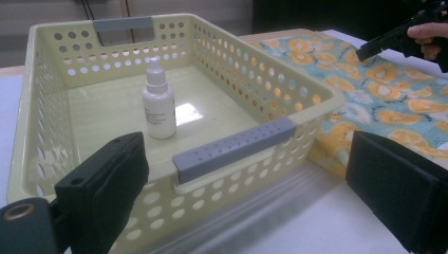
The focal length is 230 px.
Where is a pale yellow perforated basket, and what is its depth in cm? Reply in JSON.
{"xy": [32, 138], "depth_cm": 12.9}
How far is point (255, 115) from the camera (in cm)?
28.4
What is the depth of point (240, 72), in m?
0.29
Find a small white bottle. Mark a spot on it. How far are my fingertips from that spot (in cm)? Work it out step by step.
Where the fingertips would meet: pixel (243, 142), depth ≈ 11.4 cm
Small white bottle: pixel (159, 108), depth ≈ 22.4 cm
Forward = object depth - fingertip depth = 22.4 - 11.4 = 11.0 cm
Right of the fingertips ≈ -7.3 cm
Down from the fingertips ≈ -2.6 cm
Total distance = √(forward² + right² + down²) = √(11.0² + (-7.3)² + (-2.6)²) = 13.5 cm
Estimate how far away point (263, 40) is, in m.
0.49
